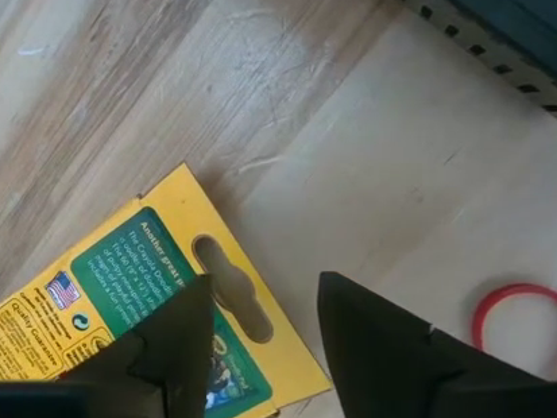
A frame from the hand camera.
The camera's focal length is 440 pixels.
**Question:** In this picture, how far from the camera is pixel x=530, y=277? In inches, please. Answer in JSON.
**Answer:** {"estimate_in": 4.7}

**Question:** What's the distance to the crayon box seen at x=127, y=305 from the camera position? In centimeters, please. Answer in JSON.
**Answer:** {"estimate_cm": 12.3}

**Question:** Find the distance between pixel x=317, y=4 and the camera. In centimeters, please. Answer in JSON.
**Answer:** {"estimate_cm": 12.0}

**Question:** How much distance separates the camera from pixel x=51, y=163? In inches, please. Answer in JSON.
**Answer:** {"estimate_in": 5.3}

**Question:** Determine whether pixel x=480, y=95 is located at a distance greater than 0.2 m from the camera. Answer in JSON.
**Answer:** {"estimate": false}

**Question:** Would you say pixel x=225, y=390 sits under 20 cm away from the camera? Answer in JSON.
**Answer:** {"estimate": true}

